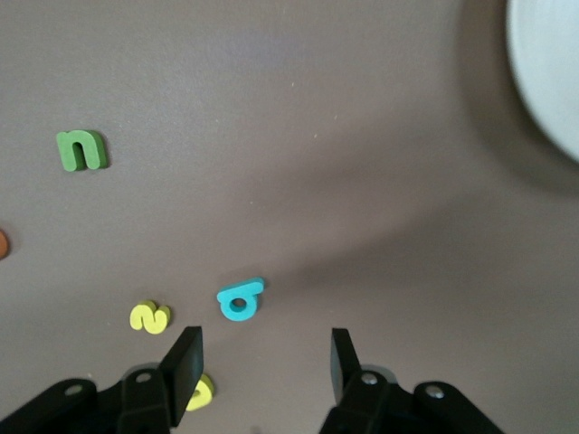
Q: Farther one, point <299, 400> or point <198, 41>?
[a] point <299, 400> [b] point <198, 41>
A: a
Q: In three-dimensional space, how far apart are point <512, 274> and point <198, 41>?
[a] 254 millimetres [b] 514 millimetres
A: a
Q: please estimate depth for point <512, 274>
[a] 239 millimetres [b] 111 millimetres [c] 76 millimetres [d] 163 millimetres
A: a
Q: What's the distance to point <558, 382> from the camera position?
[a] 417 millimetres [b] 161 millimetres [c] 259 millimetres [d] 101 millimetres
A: c
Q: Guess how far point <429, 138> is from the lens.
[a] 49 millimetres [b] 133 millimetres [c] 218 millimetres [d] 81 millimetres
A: c
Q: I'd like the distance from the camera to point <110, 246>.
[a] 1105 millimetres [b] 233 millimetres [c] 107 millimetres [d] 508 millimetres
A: b
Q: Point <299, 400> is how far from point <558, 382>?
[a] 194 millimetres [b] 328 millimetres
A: a
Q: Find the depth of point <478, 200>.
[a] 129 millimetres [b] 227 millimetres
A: b
